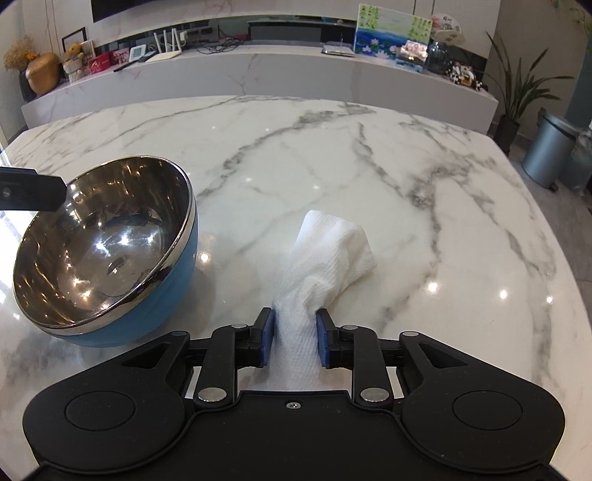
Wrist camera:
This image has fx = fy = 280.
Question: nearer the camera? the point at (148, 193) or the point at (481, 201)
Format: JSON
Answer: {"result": "point at (148, 193)"}

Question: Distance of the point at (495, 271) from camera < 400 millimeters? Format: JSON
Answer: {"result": true}

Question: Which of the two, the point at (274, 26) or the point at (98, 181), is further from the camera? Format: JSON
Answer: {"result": "point at (274, 26)"}

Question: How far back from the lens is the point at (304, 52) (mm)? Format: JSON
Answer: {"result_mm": 1084}

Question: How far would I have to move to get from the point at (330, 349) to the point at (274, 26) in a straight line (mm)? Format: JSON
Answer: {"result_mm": 1668}

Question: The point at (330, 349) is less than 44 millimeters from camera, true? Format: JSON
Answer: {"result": false}

